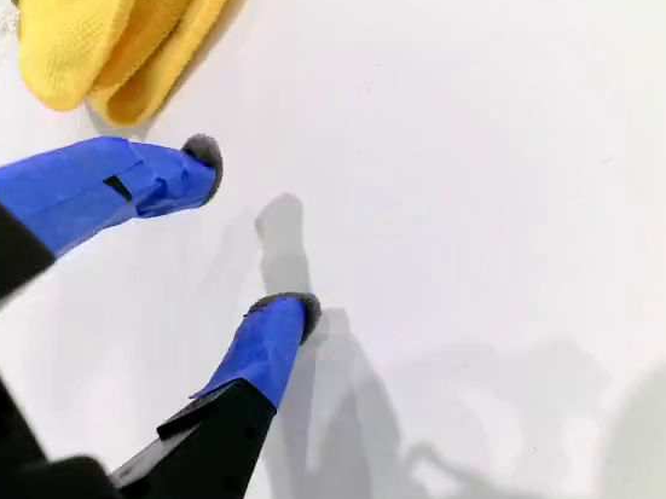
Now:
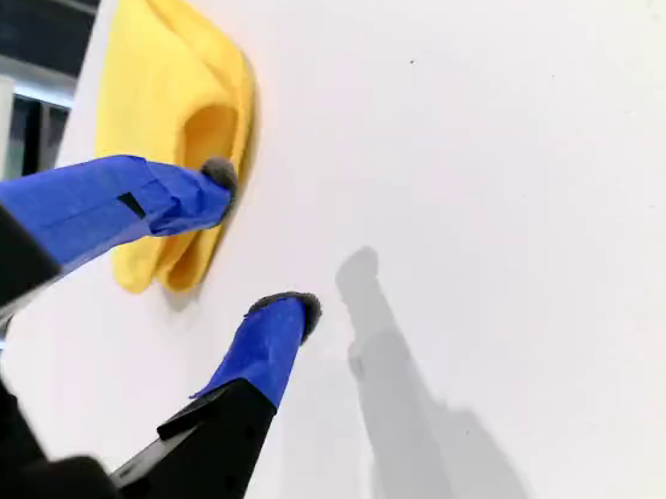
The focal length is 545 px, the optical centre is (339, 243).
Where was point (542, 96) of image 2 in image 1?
out of view
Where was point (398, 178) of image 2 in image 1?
[528, 130]
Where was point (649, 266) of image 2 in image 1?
out of view
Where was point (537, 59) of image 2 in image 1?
out of view
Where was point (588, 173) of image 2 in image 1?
out of view
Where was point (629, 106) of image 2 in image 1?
out of view
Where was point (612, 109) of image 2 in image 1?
out of view
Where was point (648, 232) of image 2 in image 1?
out of view
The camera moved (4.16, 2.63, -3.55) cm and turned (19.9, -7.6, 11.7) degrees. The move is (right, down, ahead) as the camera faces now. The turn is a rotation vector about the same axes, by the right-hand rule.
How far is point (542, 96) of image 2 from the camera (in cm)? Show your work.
Same point in image 1: out of view, so can't triangulate
Depth ~ 12.9 cm
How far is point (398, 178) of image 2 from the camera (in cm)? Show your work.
Same point in image 1: (528, 130)
Lens distortion: small
With the camera's turn undone = (528, 130) rotated by (-19.9, 7.6, -11.7) degrees = (599, 275)
Parallax in x = 599 - 398 = 201 px
Pixels from centre = 599 - 339 = 260 px
Depth = (focal length * move right - pixels from centre * move ahead) / parallax = (545 * 4.16 - 260 * (-3.55)) / 201 = (2267.2 - (-923)) / 201 = 3190.2 / 201 = 15.9 cm
